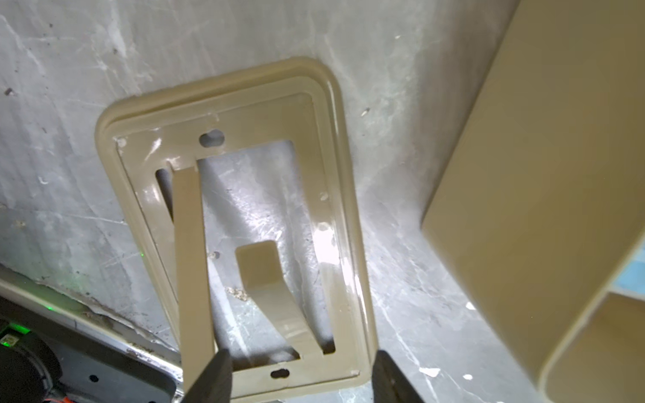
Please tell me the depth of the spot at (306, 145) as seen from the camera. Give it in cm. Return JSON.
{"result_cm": 14.6}
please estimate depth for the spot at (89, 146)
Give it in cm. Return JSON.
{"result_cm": 13.8}
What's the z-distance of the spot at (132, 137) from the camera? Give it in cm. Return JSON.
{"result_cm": 13.7}
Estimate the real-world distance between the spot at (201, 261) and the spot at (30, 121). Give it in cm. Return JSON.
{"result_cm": 11.2}
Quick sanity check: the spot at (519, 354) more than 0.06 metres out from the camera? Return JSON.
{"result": true}
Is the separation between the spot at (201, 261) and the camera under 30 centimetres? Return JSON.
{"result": true}
